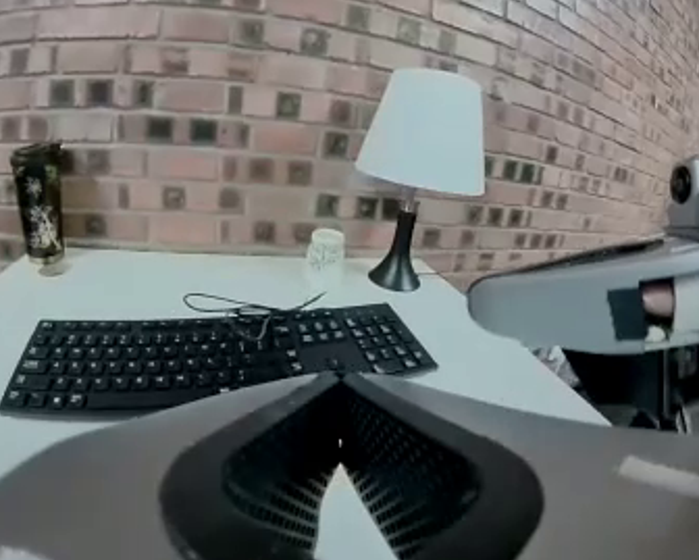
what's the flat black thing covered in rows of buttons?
a computer keyboard

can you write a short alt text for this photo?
a robot gripper's view of a white desk with a few everyday items on it, set against a brick wall.

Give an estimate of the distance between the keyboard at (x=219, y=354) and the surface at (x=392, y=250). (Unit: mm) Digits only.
355

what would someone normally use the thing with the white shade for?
lighting up the desk

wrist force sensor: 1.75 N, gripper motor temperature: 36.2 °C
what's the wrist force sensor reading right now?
the wrist force sensor reads 1.75 N.

